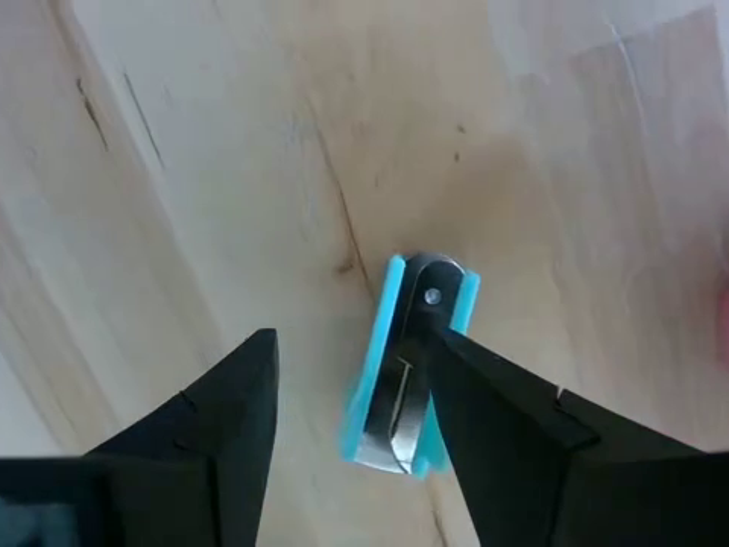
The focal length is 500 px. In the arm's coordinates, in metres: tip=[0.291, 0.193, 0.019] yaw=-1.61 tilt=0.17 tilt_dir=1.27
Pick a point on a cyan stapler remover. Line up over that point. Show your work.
Cyan stapler remover: pixel (404, 379)
Going straight down, the gripper lands at: (369, 335)
Offset right in the picture ≈ 0.009 m
Offset up in the picture ≈ -0.010 m
Picture right, in the arm's axes = (cos(yaw), sin(yaw)) = (cos(-1.61), sin(-1.61)) = (-0.039, -0.999)
Picture up, in the arm's axes = (-sin(yaw), cos(yaw)) = (0.999, -0.039)
Move = offset right * picture right + offset up * picture up = 0.009 * (-0.039, -0.999) + (-0.010) * (0.999, -0.039) = (-0.010, -0.009) m
New position = tip + move = (0.291, 0.193) + (-0.010, -0.009) = (0.281, 0.184) m
Distance to move = sqrt((-0.010)^2 + (-0.009)^2) = 0.013 m
Lined up before the move (within 0.02 m)? 0.013 < 0.02, so yes
